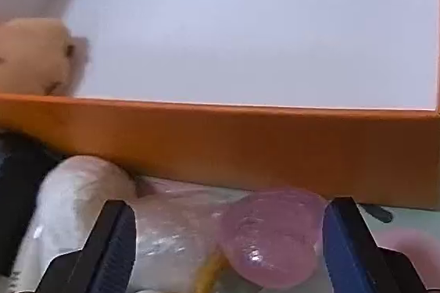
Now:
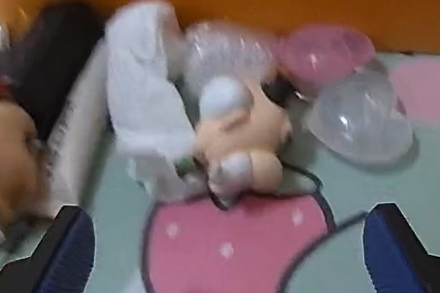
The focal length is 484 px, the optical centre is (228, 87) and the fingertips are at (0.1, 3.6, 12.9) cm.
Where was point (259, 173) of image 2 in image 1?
out of view
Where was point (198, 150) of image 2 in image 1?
out of view
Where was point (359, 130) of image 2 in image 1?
out of view
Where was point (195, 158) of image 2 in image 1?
out of view
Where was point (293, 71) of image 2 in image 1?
[233, 266]
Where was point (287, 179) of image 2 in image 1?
out of view
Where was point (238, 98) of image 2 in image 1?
out of view
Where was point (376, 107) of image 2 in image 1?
out of view
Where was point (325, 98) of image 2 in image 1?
out of view
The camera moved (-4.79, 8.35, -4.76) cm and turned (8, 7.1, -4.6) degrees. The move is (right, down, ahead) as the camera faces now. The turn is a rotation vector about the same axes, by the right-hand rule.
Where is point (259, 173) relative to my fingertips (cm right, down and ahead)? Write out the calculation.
Same point in image 1: out of view, so can't triangulate
Estimated depth ≈ 15.6 cm
Right of the camera = (x − centre x) × depth ÷ focal length = (259 − 228) × 15.6 ÷ 484 = 1.0 cm
Down from the camera = (y − centre y) × depth ÷ focal length = (173 − 87) × 15.6 ÷ 484 = 2.8 cm
Offset = (right, down, depth) − fingertips = (1.0, 2.8, 15.6) − (0.1, 3.6, 12.9) = (0.9, -0.8, 2.7) cm
Between the fingers? no
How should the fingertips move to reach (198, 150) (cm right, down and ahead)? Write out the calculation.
Same point in image 1: out of view, so can't triangulate
Estimated depth ≈ 16.3 cm
Right of the camera = (x − centre x) × depth ÷ focal length = (198 − 228) × 16.3 ÷ 484 = -1.0 cm
Down from the camera = (y − centre y) × depth ÷ focal length = (150 − 87) × 16.3 ÷ 484 = 2.1 cm
Offset = (right, down, depth) − fingertips = (-1.0, 2.1, 16.3) − (0.1, 3.6, 12.9) = (-1.1, -1.5, 3.4) cm
Between the fingers? no
